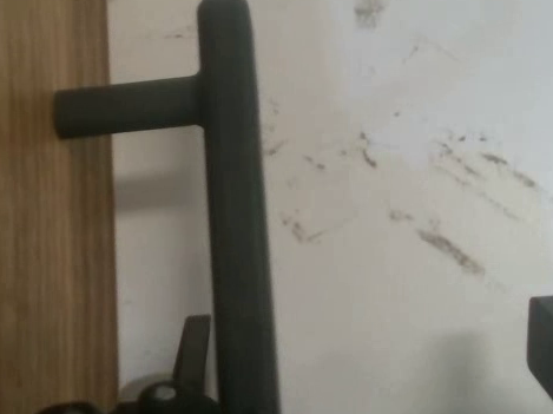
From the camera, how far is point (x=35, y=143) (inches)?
About 7.0 inches.

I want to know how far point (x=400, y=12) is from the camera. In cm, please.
Estimated at 26.2 centimeters.

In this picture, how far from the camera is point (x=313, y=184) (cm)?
It's 25.1 centimeters away.

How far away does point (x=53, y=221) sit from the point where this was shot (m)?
0.184 meters.

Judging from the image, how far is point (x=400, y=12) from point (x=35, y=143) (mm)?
That's roughly 145 millimeters.

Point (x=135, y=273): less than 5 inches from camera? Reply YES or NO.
NO.

